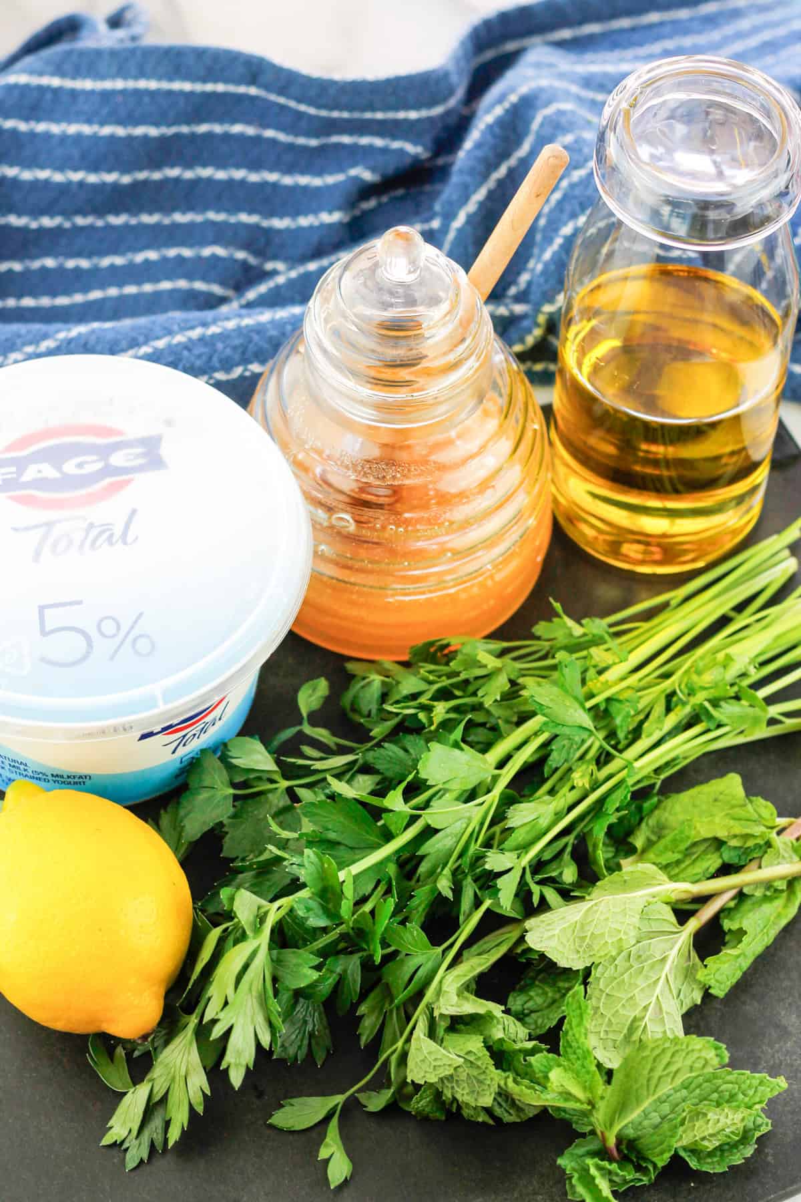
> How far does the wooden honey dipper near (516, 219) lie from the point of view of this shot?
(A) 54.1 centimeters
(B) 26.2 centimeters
A
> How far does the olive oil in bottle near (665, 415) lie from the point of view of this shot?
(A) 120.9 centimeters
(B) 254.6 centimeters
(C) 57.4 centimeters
C
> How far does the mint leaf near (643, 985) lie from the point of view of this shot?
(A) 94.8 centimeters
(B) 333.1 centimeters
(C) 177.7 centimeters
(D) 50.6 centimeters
D
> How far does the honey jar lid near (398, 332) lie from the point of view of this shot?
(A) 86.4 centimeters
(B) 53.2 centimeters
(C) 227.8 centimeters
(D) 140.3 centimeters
B
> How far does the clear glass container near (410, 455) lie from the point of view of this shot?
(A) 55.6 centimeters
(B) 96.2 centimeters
A
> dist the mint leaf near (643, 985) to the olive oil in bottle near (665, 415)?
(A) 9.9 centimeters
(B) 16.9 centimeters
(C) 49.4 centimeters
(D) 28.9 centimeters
B
